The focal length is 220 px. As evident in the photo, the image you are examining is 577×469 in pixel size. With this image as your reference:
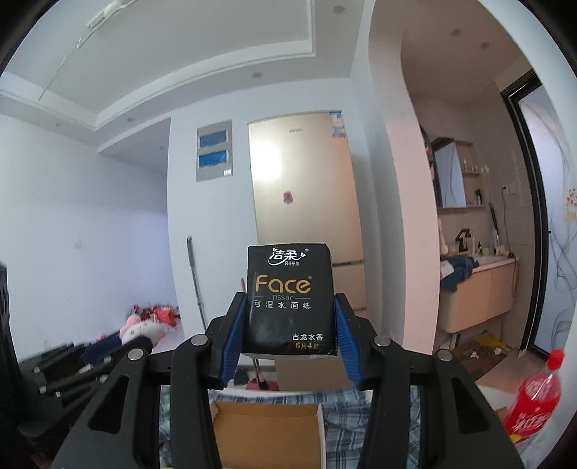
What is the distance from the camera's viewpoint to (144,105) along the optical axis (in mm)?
1467

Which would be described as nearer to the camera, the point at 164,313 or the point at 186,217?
the point at 186,217

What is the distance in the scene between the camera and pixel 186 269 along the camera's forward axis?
1715 millimetres

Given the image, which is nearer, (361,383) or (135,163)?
(361,383)

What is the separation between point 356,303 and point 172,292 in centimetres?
324.7

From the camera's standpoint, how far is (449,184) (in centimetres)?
149.4

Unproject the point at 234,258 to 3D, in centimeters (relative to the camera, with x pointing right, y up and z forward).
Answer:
(-40.9, -13.1, 166.2)

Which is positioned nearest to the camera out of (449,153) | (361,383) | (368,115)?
(361,383)

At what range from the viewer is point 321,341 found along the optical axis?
98 millimetres

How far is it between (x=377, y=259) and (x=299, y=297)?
5.228 feet

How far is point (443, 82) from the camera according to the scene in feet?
3.743

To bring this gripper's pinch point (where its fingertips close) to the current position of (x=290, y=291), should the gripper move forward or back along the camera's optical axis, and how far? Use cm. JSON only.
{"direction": "back", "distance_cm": 1.8}

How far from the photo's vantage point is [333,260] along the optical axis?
107.0 centimetres

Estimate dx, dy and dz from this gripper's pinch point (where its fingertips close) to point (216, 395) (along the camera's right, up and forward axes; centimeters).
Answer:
(-18.4, -35.7, 31.5)

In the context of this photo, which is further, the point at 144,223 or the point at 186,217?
the point at 144,223

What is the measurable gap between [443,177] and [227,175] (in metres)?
1.822

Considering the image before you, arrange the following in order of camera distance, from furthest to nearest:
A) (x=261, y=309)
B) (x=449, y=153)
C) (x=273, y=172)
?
(x=449, y=153) → (x=273, y=172) → (x=261, y=309)

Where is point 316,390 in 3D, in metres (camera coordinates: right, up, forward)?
(0.168, -0.889, 1.095)

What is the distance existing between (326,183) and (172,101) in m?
1.703

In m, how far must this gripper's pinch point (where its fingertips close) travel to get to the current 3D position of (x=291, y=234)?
0.964

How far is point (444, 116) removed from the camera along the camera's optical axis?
4.572ft

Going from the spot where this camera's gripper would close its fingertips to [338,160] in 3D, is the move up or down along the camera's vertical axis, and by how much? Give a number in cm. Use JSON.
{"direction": "up", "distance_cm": 44.5}

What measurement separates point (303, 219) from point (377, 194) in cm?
72.6

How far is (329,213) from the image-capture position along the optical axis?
42.04 inches

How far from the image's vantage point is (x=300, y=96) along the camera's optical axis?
5.174ft

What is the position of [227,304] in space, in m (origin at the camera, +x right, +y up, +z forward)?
(-0.483, -0.507, 1.681)

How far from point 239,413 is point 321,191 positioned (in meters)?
0.975
